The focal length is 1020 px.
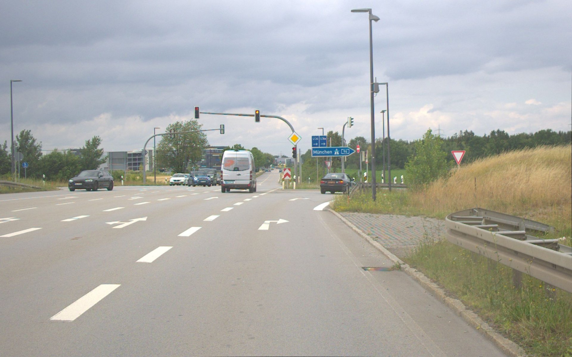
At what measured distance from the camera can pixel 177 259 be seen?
1737cm

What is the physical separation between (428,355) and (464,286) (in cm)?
373

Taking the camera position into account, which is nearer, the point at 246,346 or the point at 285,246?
the point at 246,346

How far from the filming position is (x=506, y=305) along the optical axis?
9.66 metres

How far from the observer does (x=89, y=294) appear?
12472mm

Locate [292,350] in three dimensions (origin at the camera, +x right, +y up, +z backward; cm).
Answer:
(7, -151, -881)

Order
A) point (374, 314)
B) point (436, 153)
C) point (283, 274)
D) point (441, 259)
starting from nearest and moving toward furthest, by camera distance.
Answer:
point (374, 314), point (283, 274), point (441, 259), point (436, 153)

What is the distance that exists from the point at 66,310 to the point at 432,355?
14.2ft

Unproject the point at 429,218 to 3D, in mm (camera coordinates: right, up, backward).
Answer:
(4277, -1283, -30125)

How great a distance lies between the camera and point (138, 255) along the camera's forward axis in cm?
1796

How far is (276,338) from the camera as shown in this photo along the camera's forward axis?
9.30m

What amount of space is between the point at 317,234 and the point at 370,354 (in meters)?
15.7

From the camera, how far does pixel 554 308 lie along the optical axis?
10.0 meters

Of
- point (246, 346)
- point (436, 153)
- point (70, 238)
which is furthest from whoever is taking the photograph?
point (436, 153)

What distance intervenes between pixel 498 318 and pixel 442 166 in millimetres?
36468

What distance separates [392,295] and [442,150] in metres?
34.2

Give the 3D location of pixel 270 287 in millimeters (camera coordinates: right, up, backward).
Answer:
(-183, -1470, -13402)

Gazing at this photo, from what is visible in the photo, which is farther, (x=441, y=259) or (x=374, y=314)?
(x=441, y=259)

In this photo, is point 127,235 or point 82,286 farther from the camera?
point 127,235

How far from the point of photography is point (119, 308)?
11216 millimetres

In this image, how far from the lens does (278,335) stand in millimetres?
9538

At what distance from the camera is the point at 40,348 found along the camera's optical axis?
8837 millimetres

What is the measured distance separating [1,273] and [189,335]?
20.1 feet
